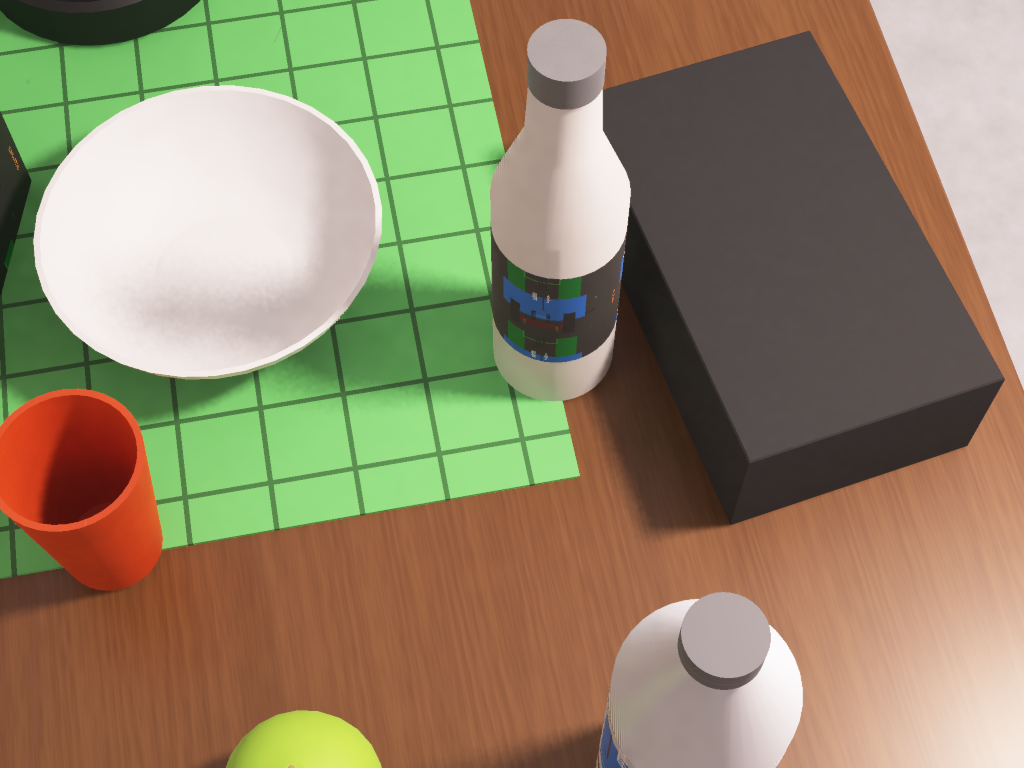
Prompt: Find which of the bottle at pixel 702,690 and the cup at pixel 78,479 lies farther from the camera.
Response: The cup

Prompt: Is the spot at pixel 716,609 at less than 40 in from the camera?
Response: Yes

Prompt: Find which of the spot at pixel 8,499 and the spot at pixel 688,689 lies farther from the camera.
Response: The spot at pixel 8,499

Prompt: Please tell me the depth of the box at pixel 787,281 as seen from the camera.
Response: 29.9 in

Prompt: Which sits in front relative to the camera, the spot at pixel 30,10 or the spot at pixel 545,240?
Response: The spot at pixel 545,240

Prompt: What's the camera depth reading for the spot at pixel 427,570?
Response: 30.2 in

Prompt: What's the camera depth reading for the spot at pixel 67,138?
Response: 34.7 in

